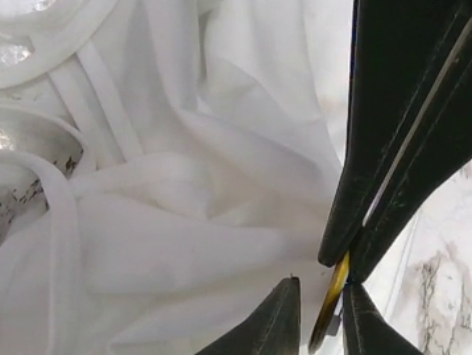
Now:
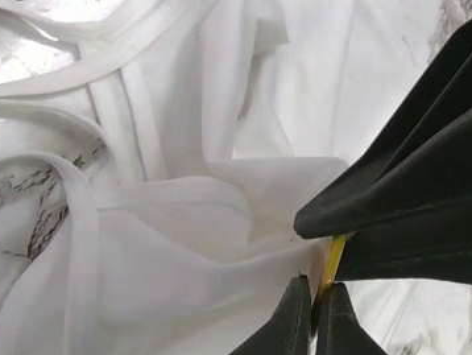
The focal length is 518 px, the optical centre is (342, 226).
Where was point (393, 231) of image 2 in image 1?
moved
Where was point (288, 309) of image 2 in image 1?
on the gripper
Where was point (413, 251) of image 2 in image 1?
moved
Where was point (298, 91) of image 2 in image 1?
[262, 44]
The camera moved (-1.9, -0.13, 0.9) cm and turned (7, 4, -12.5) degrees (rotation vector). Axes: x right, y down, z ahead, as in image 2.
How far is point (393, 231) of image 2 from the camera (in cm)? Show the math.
In image 1: it moved, so can't triangulate
Depth ≈ 14.0 cm
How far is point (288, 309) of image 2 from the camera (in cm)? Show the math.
In image 1: it moves with the camera, so can't triangulate
Depth ≈ 11.8 cm
